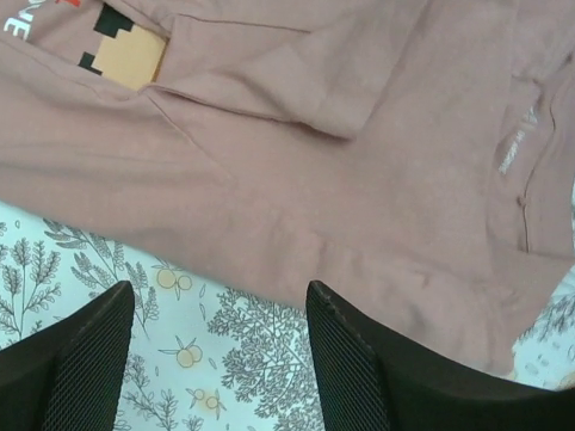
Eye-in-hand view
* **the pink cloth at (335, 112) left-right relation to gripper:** right
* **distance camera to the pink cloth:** 27 cm
